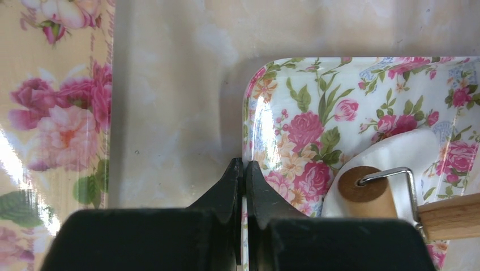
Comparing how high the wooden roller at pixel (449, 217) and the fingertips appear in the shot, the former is lower.
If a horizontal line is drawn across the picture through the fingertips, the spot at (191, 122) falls above it.
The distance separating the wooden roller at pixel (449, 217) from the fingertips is 14.0 cm.
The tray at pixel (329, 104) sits 16.1 cm from the camera.
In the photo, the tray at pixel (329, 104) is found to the right of the gripper.
